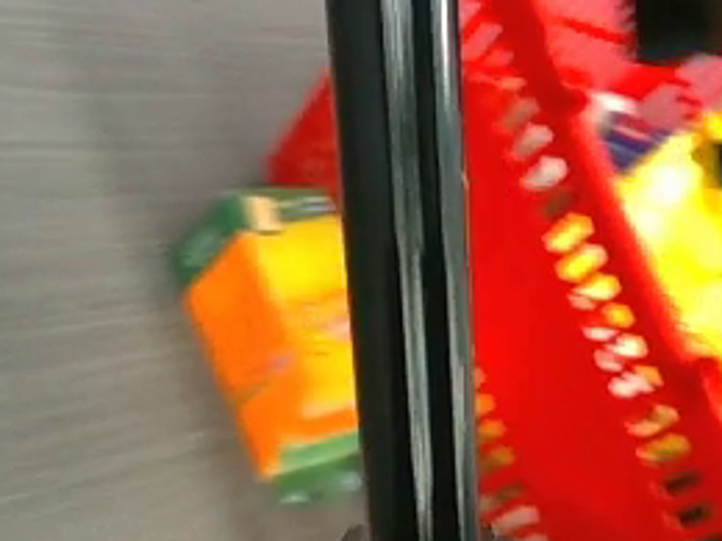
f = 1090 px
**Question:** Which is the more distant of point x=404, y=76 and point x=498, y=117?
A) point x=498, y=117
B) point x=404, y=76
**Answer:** A

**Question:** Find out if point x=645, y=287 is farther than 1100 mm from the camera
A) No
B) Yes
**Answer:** A

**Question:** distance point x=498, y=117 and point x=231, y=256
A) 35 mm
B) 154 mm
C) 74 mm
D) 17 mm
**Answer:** B

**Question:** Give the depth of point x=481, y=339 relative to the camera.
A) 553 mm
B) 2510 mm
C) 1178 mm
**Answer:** A

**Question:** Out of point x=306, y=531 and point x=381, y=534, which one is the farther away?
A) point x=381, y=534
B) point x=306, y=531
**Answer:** B

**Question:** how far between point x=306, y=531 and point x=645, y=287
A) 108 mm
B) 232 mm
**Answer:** B

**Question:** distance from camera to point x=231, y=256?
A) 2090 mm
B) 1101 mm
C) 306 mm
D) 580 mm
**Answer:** D

